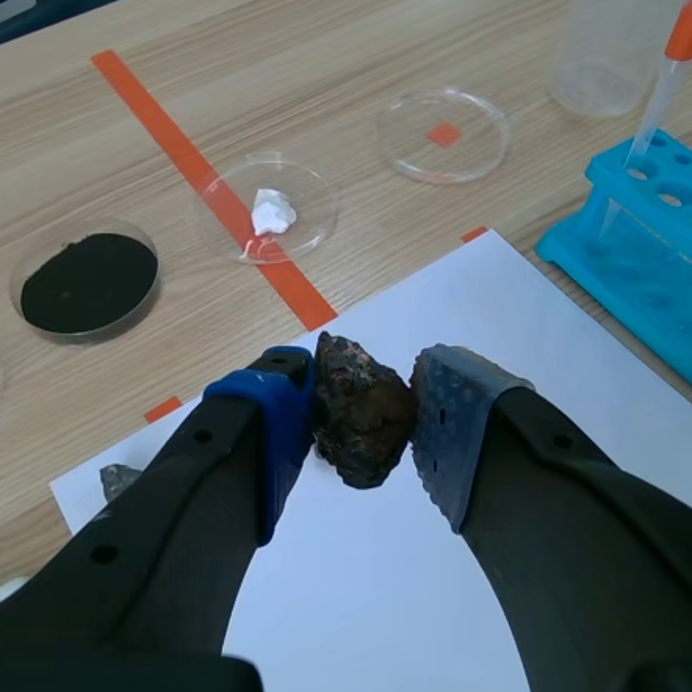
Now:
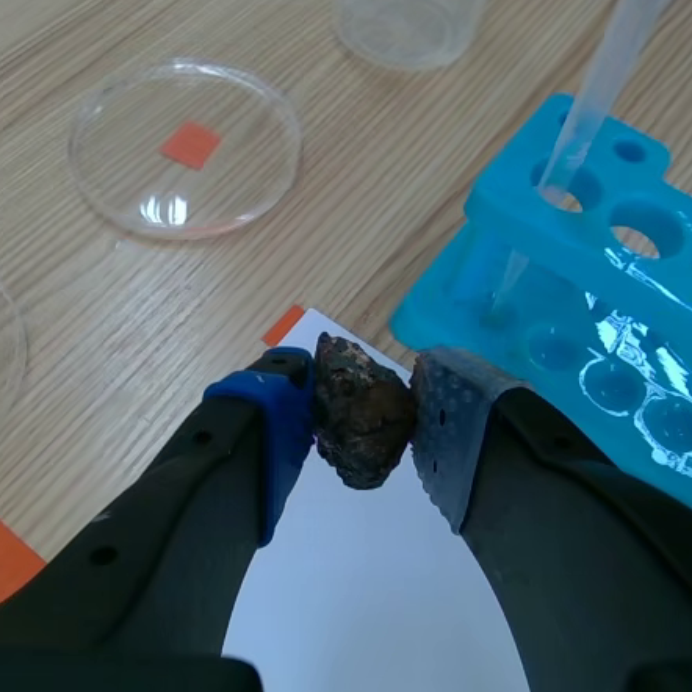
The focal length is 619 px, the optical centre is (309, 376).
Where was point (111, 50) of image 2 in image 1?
[409, 76]
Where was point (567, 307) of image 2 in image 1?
[643, 255]
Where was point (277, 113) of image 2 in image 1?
[499, 126]
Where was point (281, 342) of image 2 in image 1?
[470, 241]
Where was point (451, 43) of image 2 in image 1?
[622, 103]
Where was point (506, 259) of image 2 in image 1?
[607, 210]
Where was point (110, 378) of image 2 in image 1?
[376, 237]
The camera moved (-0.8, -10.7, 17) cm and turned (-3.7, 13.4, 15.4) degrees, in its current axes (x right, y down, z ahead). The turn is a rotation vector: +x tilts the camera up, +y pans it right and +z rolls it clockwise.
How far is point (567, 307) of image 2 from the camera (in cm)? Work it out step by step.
Match in image 1: (643, 255)
Lens distortion: small
Without the rotation = (643, 255) rotated by (3.7, -13.4, -15.4) degrees = (435, 164)
Shift in y = 164 - 307 = -143 px
Pixels from centre = 164 - 376 = -212 px
Depth = (focal length * move down - pixels from centre * move ahead) / shift = (619 * (-10.7) - (-212) * 17) / (-143) = (-6623.3 - (-3604)) / (-143) = -3019.3 / (-143) = 21.1 cm
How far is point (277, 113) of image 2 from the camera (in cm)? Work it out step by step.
Match in image 1: (499, 126)
Lens distortion: small
Without the rotation = (499, 126) rotated by (3.7, -13.4, -15.4) degrees = (276, 64)
Shift in y = 64 - 113 = -49 px
Pixels from centre = 64 - 376 = -312 px
Depth = (focal length * move down - pixels from centre * move ahead) / shift = (619 * (-10.7) - (-312) * 17) / (-49) = (-6623.3 - (-5304)) / (-49) = -1319.3 / (-49) = 26.9 cm
